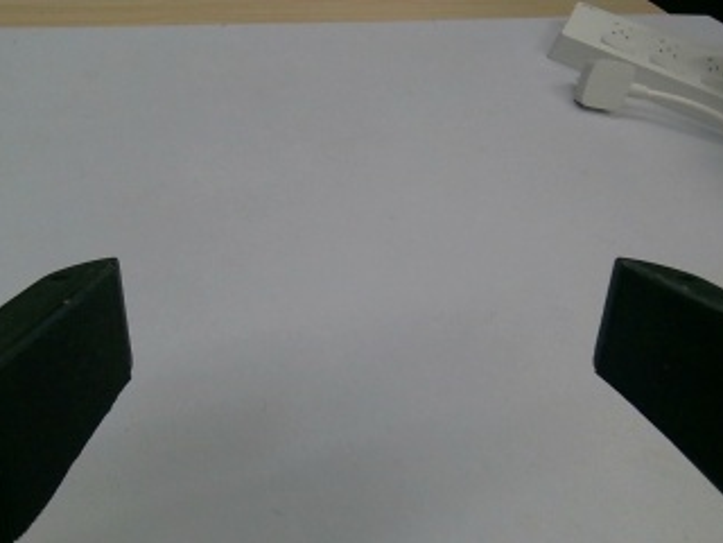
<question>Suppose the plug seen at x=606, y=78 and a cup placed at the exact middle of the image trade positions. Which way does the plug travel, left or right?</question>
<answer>left</answer>
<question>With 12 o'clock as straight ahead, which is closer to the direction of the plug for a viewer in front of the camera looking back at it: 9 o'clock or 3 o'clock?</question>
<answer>9 o'clock</answer>
